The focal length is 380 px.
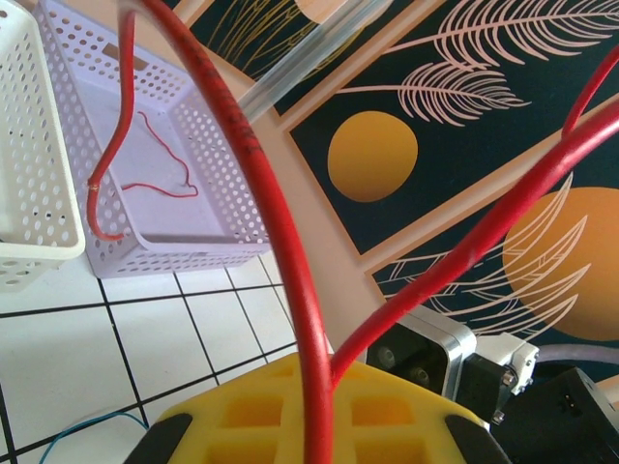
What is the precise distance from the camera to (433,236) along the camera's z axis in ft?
2.23

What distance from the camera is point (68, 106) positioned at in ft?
1.28

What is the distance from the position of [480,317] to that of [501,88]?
38.6 centimetres

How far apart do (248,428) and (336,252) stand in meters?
0.70

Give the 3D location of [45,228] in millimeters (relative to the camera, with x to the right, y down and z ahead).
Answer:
(-212, -5, 307)

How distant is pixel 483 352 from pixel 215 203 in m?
0.50

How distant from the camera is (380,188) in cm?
72.7

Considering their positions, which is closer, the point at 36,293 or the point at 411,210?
the point at 36,293

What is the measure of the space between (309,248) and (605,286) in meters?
0.49

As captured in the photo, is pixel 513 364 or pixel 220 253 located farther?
pixel 220 253

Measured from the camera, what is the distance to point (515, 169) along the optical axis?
62.3 cm

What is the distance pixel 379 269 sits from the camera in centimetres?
72.0

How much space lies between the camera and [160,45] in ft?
2.02

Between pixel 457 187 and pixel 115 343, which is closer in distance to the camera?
pixel 115 343

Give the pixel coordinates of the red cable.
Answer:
(284, 251)

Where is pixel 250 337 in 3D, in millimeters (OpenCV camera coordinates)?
(-77, 139, 514)

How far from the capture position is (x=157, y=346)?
0.39 meters

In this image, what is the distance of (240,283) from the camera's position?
56.5 centimetres
